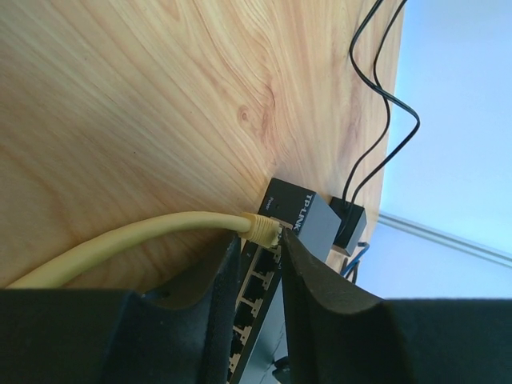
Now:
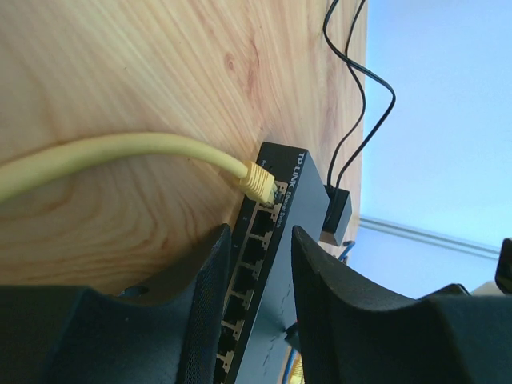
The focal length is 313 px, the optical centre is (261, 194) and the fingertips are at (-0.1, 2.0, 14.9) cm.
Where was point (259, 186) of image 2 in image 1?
[262, 235]
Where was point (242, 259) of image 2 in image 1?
[243, 294]
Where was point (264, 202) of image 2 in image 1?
[267, 247]
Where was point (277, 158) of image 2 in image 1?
[284, 197]
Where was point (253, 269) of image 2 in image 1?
[252, 306]
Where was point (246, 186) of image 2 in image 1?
[248, 238]
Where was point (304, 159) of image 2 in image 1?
[311, 201]
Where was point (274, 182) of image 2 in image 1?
[279, 225]
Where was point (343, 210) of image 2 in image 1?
[357, 225]
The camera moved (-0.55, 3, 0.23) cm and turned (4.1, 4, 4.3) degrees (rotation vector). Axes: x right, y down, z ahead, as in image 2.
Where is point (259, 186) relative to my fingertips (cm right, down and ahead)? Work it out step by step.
Same point in image 1: (262, 235)
Lens distortion: small
Without the rotation = (262, 235) rotated by (-4.1, -4, -4.3) degrees = (244, 259)
Parallax in y = 259 − 186 = 73 px
Pixels from centre = 259 − 194 = 65 px
Depth = (focal length × move down − pixels from centre × move ahead) / parallax = (313 × 3 − 65 × 0.23) / 73 = (939 − 14.95) / 73 = 924.05 / 73 = 12.7 cm
Right of the camera = (x − centre x) × depth / focal length = (259 − 261) × 12.7 / 313 = -0.1 cm
Down from the camera = (y − centre y) × depth / focal length = (186 − 194) × 12.7 / 313 = -0.3 cm
Offset = (right, down, depth) − fingertips = (-0.1, -0.3, 12.7) − (-0.1, 2.0, 14.9) = (0.0, -2.3, -2.2) cm
Between the fingers? no
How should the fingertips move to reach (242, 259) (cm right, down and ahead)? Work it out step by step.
Same point in image 1: (243, 294)
Lens distortion: small
Without the rotation = (243, 294) rotated by (-4.1, -4, -4.3) degrees = (229, 322)
Parallax in y = 322 − 259 = 63 px
Pixels from centre = 322 − 194 = 128 px
Depth = (focal length × move down − pixels from centre × move ahead) / parallax = (313 × 3 − 128 × 0.23) / 63 = (939 − 29.44) / 63 = 909.56 / 63 = 14.4 cm
Right of the camera = (x − centre x) × depth / focal length = (242 − 261) × 14.4 / 313 = -0.9 cm
Down from the camera = (y − centre y) × depth / focal length = (259 − 194) × 14.4 / 313 = 3.0 cm
Offset = (right, down, depth) − fingertips = (-0.9, 3.0, 14.4) − (-0.1, 2.0, 14.9) = (-0.8, 1.0, -0.5) cm
Between the fingers? yes
